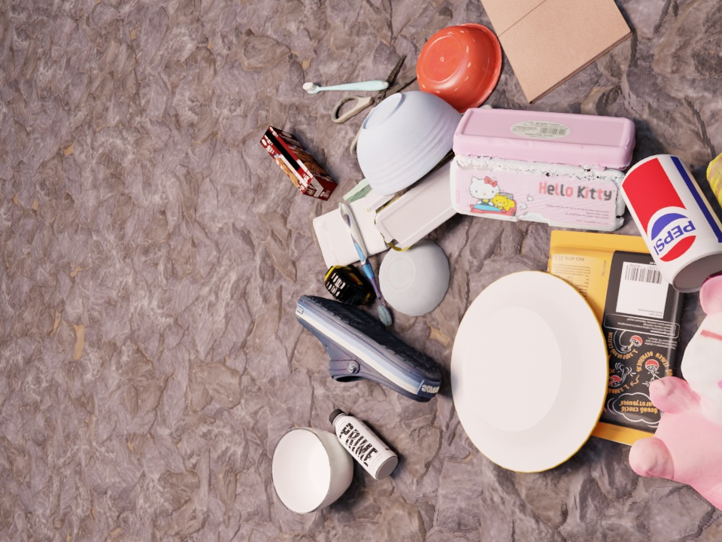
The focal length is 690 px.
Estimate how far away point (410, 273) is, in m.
0.899
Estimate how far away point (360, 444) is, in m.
0.912
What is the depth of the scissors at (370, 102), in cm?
101.2
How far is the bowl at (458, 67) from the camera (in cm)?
91.4
